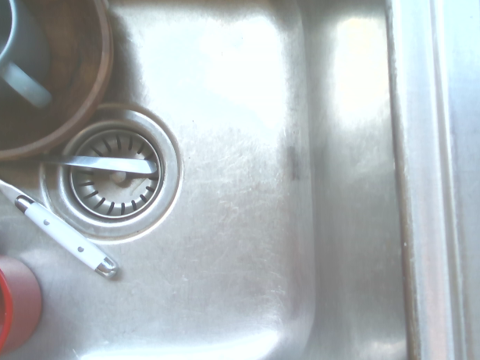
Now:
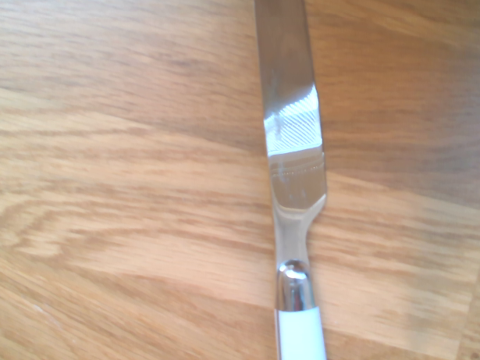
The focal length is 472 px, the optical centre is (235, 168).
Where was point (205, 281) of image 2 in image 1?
out of view
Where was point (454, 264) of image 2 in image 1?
out of view
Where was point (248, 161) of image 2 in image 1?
out of view
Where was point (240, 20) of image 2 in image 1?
out of view
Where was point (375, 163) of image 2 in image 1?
out of view
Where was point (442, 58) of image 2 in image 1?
out of view
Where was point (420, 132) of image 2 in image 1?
out of view
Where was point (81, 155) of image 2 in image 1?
out of view
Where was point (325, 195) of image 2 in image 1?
out of view
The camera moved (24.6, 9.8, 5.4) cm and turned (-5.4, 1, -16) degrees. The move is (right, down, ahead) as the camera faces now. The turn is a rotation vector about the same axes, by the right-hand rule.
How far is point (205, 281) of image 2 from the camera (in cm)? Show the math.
Match in image 1: out of view, so can't triangulate
Estimated depth ~ 14.6 cm
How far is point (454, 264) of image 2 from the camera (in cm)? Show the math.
Match in image 1: out of view, so can't triangulate
Estimated depth ~ 14.6 cm
